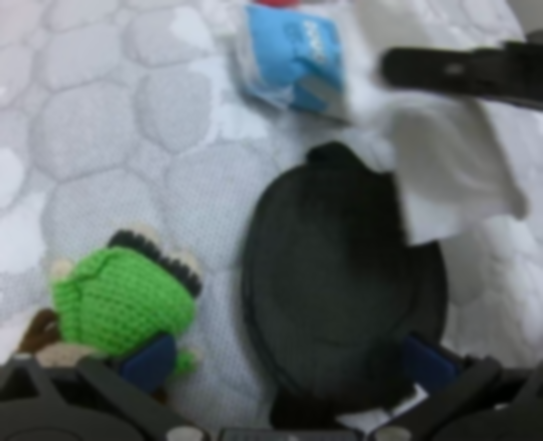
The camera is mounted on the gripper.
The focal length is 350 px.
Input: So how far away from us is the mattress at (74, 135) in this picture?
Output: 194 millimetres
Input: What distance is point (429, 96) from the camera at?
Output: 138 millimetres
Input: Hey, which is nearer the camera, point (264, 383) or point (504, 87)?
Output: point (504, 87)
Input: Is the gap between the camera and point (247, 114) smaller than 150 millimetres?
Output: no
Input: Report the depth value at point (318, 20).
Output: 214 millimetres
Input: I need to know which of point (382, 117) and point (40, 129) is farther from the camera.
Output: point (40, 129)
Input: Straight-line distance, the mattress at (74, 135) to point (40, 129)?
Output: 28 millimetres
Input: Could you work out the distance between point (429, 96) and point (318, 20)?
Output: 118 millimetres
